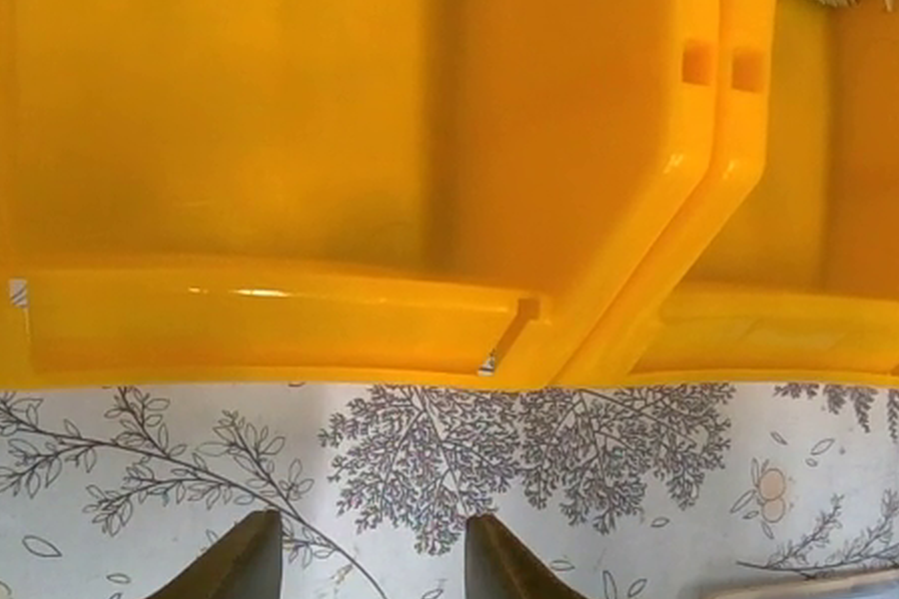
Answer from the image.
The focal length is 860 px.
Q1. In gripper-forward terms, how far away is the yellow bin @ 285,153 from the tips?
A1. 87 millimetres

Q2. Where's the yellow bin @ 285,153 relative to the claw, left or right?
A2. left

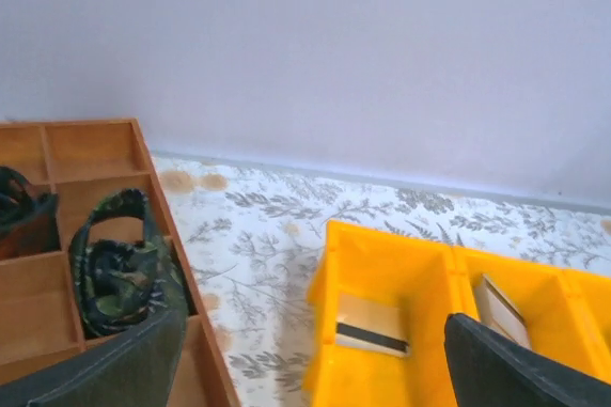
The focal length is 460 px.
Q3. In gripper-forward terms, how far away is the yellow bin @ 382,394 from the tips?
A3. 84 millimetres

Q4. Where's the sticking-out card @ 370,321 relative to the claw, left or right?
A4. right

